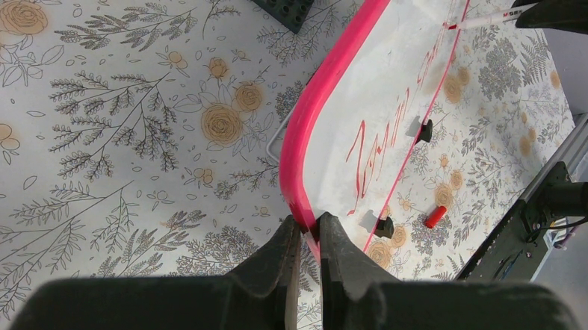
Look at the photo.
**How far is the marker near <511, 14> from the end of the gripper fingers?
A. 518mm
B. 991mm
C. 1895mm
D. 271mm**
D

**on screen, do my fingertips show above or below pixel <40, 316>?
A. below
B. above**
B

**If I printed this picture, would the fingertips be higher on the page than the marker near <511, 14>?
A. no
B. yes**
A

